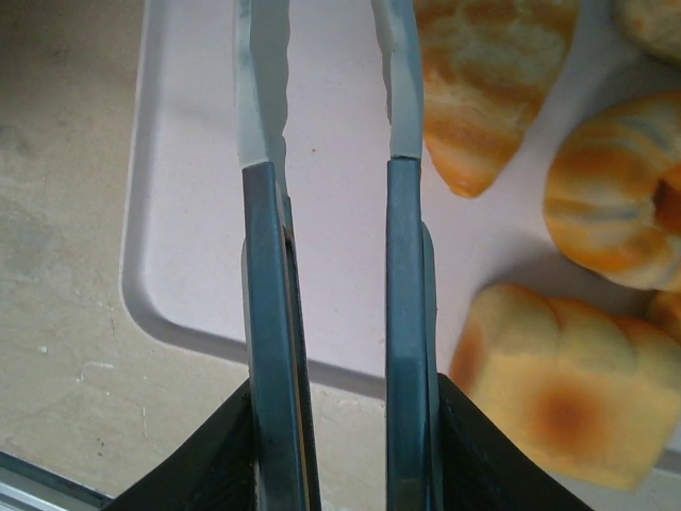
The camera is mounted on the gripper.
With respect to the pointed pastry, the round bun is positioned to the right in the frame.
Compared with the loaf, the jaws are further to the left in the image.
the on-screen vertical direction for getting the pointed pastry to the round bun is down
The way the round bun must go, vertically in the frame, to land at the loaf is down.
